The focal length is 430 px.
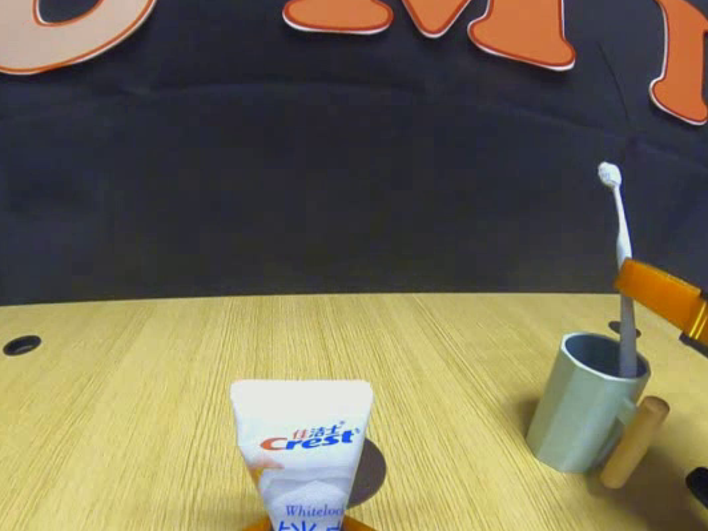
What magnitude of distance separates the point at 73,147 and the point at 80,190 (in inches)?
2.80

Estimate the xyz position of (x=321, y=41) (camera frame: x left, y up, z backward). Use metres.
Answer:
(0.029, 0.309, -0.448)

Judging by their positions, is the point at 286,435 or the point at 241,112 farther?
the point at 241,112

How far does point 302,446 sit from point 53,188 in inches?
22.50

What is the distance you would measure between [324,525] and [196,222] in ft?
1.688

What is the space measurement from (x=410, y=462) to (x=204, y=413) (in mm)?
188

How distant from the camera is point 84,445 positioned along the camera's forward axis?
0.276m

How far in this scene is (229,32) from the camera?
1.379 feet

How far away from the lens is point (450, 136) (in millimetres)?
542

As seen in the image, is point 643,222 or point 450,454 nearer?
point 450,454

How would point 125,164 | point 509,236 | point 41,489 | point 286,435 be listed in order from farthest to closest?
1. point 509,236
2. point 125,164
3. point 41,489
4. point 286,435

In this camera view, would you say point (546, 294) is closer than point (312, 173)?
No

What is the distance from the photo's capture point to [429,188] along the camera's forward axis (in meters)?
0.568

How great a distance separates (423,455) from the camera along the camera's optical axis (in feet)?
1.002

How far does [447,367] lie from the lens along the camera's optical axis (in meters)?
0.446

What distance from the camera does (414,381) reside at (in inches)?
16.45

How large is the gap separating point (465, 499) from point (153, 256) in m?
0.510

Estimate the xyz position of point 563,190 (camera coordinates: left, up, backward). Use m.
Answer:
(-0.328, 0.145, -0.607)

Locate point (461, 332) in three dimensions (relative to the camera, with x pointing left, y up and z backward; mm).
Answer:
(-141, -94, -536)

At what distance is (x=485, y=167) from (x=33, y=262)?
675mm

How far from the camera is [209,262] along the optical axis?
56.9 cm

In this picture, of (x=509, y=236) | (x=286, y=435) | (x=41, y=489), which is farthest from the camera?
(x=509, y=236)

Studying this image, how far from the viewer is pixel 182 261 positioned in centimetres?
56.1
